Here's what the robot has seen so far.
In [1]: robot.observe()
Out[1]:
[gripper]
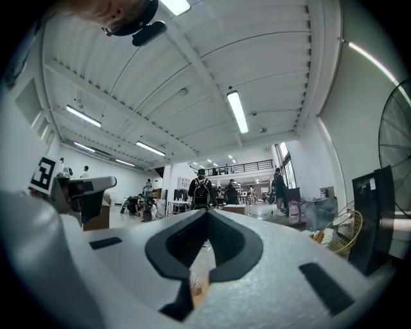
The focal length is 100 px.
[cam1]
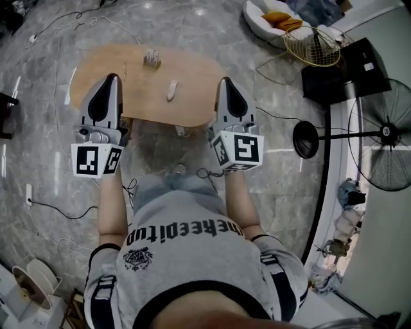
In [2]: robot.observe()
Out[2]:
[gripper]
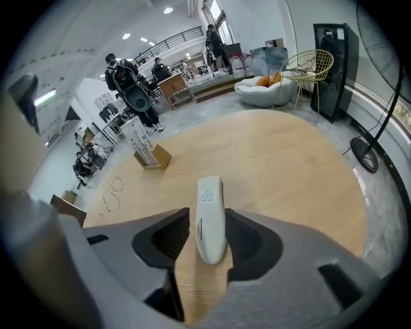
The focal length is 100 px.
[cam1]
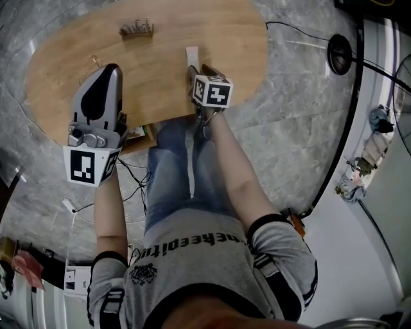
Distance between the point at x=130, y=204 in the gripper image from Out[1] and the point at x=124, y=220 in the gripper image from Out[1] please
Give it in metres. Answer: approx. 1.00 metres
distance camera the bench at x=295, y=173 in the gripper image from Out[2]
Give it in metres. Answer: approx. 0.14 metres
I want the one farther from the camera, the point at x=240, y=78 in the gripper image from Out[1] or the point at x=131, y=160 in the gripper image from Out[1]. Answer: the point at x=131, y=160 in the gripper image from Out[1]
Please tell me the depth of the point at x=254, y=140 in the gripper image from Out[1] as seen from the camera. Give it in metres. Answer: approx. 3.05 metres
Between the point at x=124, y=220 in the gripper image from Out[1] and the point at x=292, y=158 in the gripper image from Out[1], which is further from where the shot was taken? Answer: the point at x=292, y=158 in the gripper image from Out[1]
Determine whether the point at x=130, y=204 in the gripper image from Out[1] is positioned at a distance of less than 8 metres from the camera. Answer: yes
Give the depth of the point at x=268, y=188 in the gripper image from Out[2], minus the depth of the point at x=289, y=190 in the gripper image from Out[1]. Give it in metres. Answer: -2.26 metres
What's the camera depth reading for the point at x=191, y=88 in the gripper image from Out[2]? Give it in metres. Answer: approx. 2.19 metres
